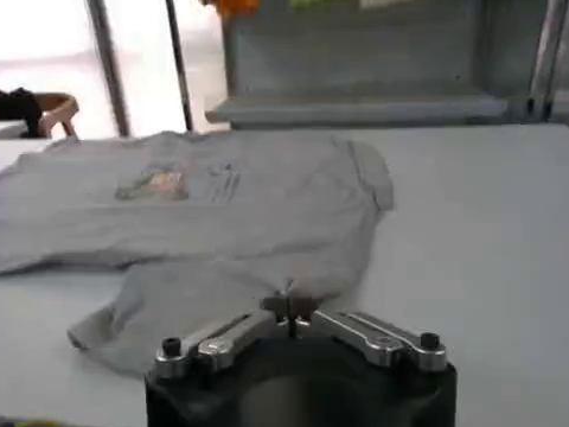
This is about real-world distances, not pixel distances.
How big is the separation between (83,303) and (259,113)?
1.002m

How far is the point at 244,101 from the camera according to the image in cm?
134.1

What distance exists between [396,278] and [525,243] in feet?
0.385

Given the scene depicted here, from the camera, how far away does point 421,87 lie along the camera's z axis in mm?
1330

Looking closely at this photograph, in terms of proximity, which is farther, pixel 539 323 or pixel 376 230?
pixel 376 230

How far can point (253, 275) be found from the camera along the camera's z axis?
0.918 ft

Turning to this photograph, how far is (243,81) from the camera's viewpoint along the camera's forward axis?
154.1 cm

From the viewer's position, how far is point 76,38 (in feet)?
6.116

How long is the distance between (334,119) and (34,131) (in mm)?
1477

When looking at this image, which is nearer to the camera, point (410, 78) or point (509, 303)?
point (509, 303)

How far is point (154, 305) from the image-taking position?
25.6 cm

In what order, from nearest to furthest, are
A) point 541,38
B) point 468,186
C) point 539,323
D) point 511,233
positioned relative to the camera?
point 539,323
point 511,233
point 468,186
point 541,38

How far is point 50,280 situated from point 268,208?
0.203 metres

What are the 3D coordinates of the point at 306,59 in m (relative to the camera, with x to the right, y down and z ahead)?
(0.083, -0.583, 1.478)

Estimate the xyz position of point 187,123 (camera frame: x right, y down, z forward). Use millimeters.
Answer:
(-293, -271, 1168)

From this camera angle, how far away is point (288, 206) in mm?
395

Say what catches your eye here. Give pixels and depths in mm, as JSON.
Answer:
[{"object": "shirt", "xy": [225, 208], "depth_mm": 400}]

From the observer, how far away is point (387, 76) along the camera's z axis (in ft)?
4.809
